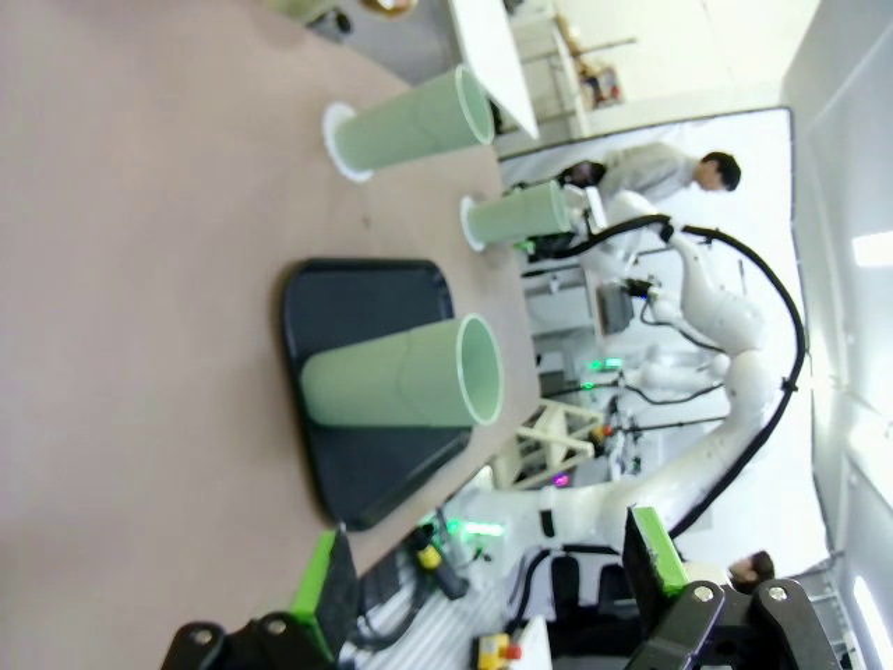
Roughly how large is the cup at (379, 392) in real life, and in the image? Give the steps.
Physical span ≈ 17.1 cm
Edges: (307, 410), (500, 364)
Apparent span = √((500 - 307)² + (410 - 364)²) = 198 px
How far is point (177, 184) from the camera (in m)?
0.33
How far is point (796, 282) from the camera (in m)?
3.25
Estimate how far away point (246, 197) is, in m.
0.40
